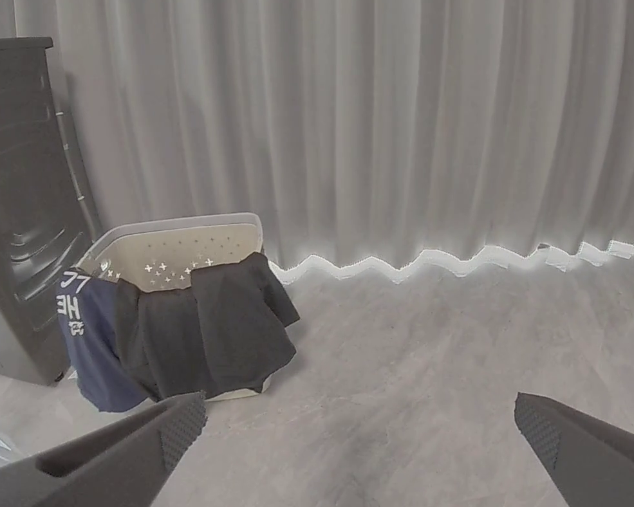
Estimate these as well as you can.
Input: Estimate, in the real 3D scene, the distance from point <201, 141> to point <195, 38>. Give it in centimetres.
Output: It's about 30.6cm.
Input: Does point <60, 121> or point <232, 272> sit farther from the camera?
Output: The farther one is point <60, 121>.
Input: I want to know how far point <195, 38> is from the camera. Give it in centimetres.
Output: About 78.0cm from the camera.
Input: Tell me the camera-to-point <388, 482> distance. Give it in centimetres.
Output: The depth is 54.8cm.
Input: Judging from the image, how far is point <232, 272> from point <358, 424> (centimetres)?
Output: Estimated: 41.4cm.
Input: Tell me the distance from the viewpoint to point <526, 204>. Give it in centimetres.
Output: 100.6cm.
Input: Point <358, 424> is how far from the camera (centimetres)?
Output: About 66.7cm.
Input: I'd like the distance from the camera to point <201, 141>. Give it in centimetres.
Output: It's 97.9cm away.
